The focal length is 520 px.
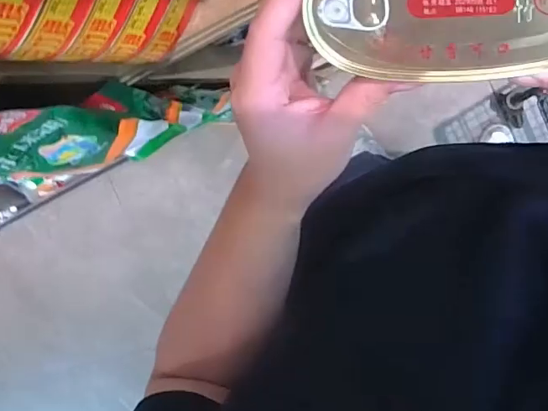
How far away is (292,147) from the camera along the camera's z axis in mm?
276

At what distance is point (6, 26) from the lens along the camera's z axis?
21.2cm

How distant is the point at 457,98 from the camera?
1345 mm

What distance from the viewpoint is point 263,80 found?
245mm

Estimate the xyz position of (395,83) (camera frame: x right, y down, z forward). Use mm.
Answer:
(59, -59, 242)

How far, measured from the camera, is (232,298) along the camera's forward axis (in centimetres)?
35.8

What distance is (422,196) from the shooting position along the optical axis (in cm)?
39.6

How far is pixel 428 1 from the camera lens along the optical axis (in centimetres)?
21.1

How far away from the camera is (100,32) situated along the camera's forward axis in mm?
281

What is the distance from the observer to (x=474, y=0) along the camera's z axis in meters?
0.205
